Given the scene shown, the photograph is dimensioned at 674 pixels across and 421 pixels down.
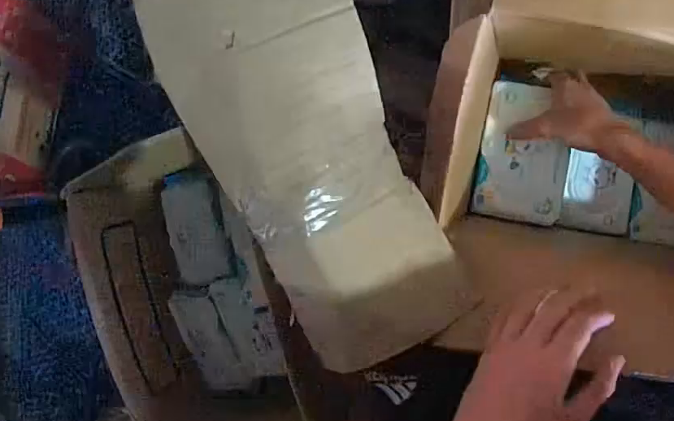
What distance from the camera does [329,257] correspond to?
1.175ft

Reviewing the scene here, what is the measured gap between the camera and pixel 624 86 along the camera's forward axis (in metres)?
0.51

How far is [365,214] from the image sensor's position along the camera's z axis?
36.3cm

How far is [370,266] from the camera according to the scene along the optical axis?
1.176 feet

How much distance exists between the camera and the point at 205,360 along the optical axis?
27.84 inches

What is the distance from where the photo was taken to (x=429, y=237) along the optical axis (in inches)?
14.72

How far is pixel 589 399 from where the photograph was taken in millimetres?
282
